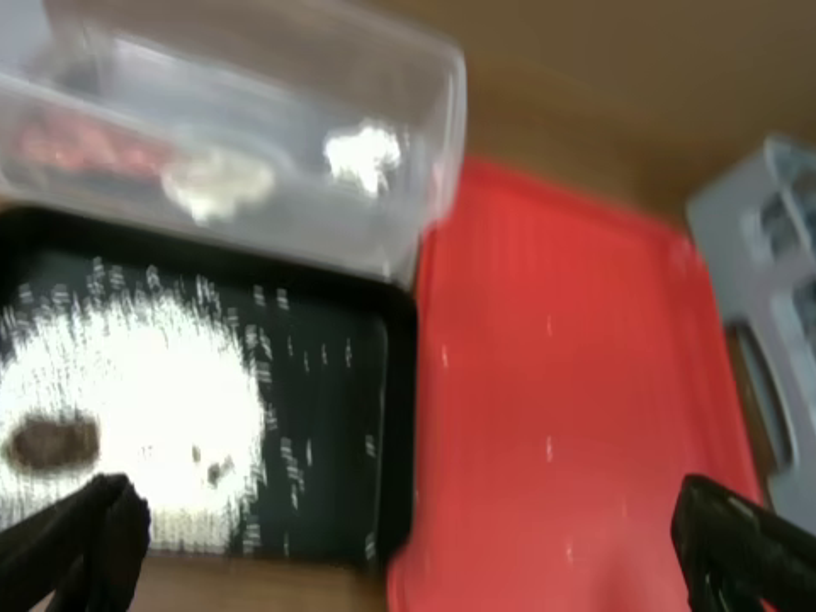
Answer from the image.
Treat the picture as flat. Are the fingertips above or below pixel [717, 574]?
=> Above
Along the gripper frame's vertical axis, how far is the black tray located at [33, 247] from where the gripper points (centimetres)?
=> 4.6 centimetres down
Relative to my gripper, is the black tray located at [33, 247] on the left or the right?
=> Left
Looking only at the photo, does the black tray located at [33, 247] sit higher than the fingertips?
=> Yes
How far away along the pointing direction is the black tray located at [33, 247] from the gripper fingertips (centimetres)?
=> About 25.9 centimetres
